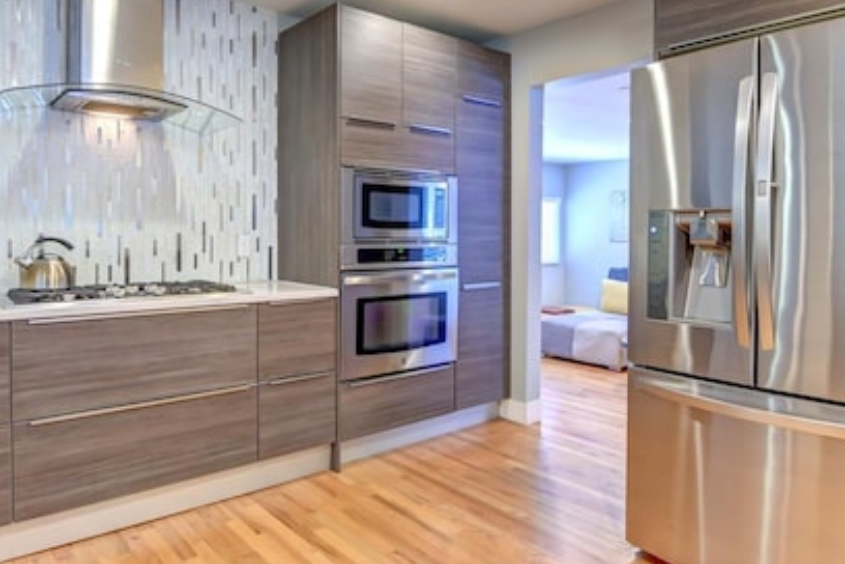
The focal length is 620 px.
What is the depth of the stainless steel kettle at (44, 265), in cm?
267.3
